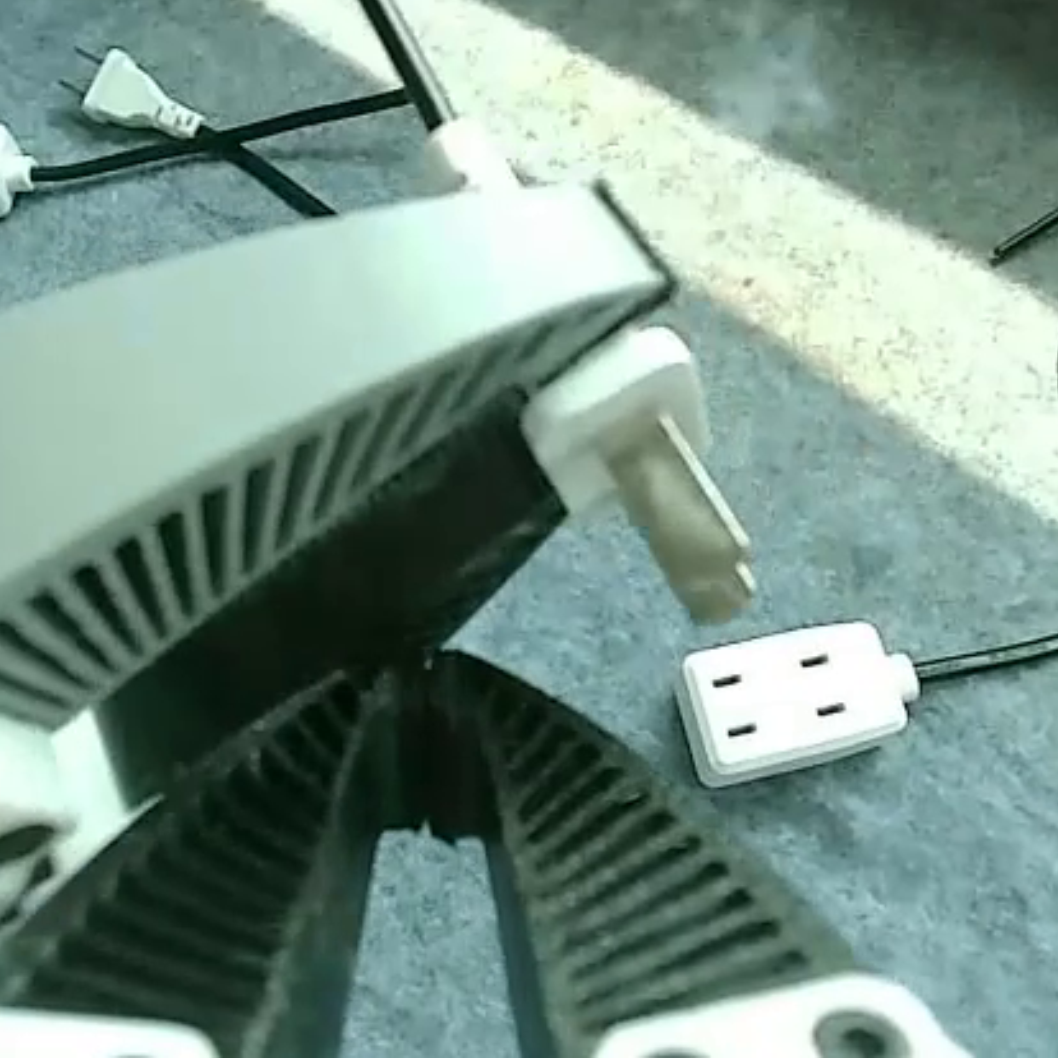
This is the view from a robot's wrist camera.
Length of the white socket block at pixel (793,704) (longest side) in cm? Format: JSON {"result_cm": 5.9}
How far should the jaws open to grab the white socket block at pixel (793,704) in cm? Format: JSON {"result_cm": 3.1}
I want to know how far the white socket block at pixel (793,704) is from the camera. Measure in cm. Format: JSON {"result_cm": 27.0}
